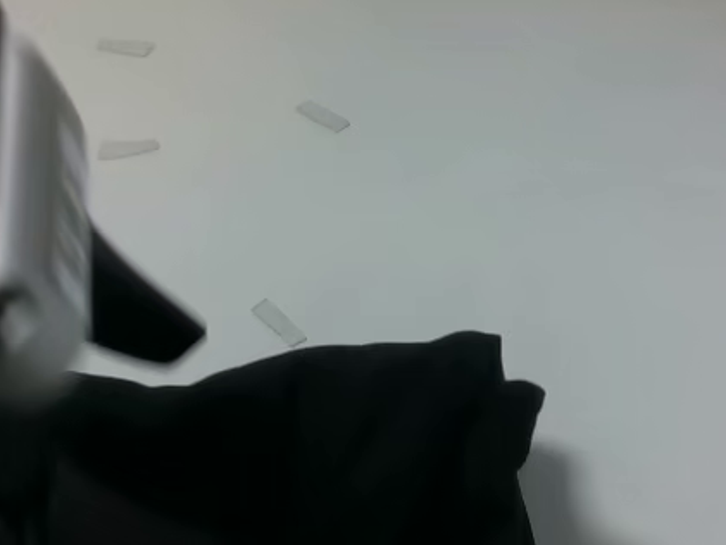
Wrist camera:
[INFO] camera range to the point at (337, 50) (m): 0.63
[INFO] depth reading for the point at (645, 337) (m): 0.48
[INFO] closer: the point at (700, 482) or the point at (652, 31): point at (700, 482)
